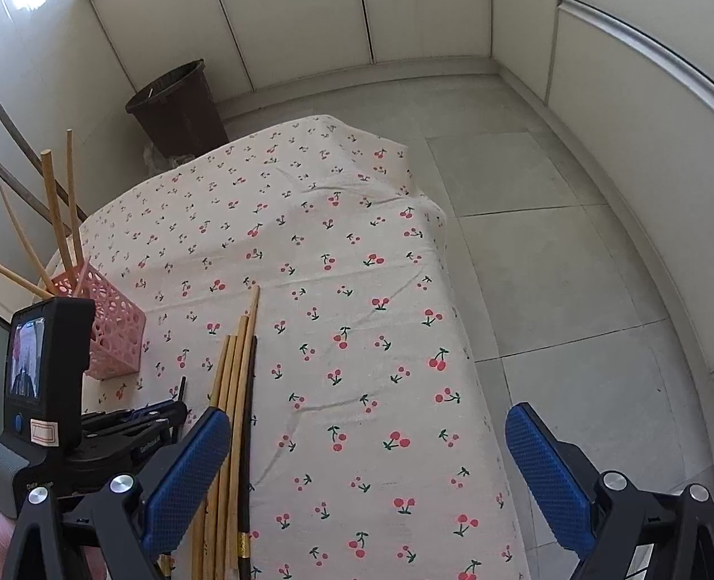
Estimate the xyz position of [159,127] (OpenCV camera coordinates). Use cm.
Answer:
(-55.1, -46.2, 77.8)

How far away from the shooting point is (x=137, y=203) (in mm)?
435

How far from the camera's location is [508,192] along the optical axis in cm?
67.4

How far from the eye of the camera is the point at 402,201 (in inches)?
13.46

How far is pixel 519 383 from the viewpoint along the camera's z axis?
0.466 meters

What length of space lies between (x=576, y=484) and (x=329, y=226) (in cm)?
30.3

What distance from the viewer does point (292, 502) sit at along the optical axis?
204 millimetres

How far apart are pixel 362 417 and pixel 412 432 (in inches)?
1.45

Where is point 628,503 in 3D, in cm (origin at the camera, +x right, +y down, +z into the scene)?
(6.2, 4.7, 4.9)

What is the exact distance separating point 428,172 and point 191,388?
66.6 centimetres

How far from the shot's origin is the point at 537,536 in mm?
343

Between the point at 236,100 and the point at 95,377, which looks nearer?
the point at 95,377

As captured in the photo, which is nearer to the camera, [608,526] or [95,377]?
[608,526]

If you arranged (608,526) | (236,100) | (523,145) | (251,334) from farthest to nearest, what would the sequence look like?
(236,100) > (523,145) > (251,334) > (608,526)

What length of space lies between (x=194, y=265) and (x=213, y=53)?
938mm

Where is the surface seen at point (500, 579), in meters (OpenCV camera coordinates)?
(0.091, 0.183, 0.149)

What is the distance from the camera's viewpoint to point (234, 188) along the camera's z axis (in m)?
0.392

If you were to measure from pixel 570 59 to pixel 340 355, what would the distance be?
2.575 ft

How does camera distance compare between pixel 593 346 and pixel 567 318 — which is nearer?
pixel 593 346

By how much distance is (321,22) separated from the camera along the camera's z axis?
0.819 metres

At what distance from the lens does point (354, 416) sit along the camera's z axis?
0.763 ft

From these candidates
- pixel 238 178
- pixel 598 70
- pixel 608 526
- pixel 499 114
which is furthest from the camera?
pixel 499 114
